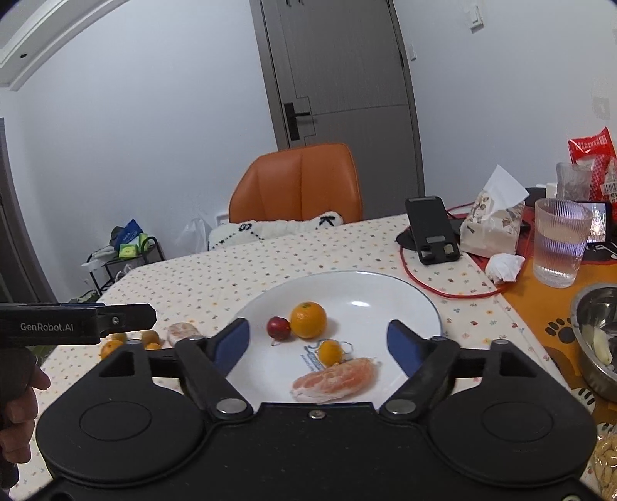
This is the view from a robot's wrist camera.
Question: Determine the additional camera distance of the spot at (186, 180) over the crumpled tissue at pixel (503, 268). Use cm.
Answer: ~144.2 centimetres

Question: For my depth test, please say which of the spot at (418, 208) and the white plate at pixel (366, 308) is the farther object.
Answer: the spot at (418, 208)

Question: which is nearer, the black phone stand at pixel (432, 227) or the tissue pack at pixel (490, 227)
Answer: the tissue pack

